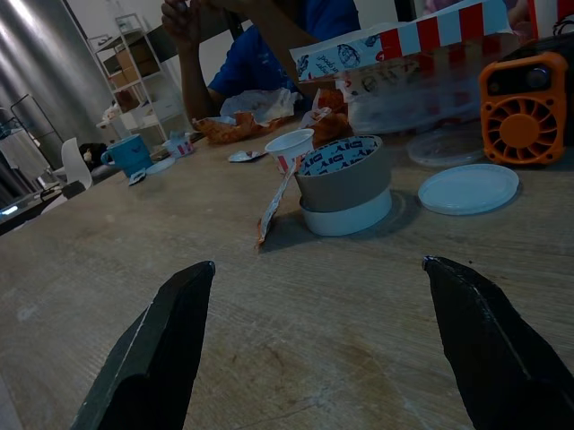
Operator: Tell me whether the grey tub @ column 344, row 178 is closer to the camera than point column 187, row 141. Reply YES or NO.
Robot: YES
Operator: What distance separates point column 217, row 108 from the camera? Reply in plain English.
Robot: Roughly 38.9 inches.
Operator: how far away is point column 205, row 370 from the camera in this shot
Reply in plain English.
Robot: It's 8.6 inches away.
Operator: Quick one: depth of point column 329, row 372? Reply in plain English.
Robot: Estimated at 7.3 inches.
